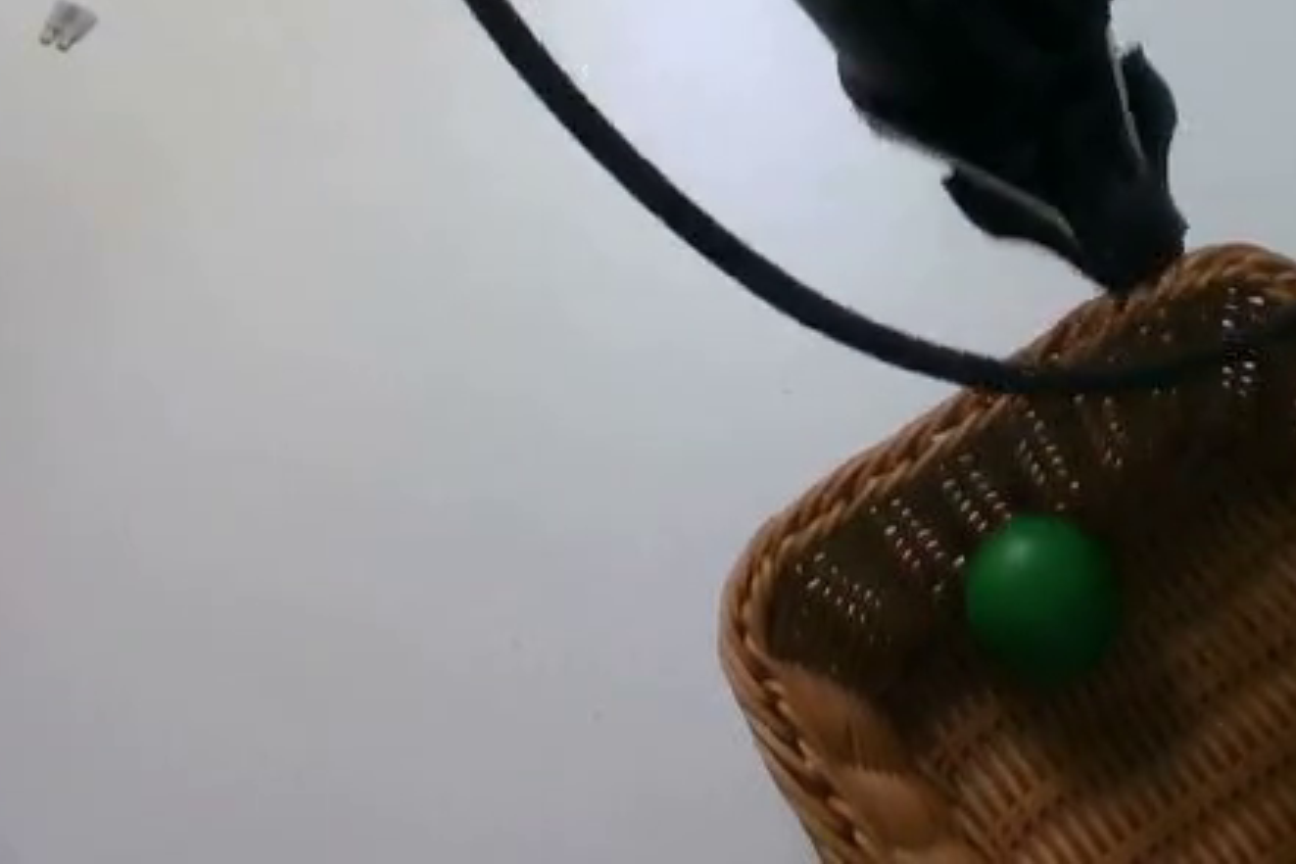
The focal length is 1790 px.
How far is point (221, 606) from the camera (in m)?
0.57
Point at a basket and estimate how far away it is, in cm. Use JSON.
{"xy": [847, 659], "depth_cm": 50.5}
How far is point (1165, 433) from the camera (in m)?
0.53
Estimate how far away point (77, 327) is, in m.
0.63
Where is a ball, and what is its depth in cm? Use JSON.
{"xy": [1035, 592], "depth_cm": 50.0}
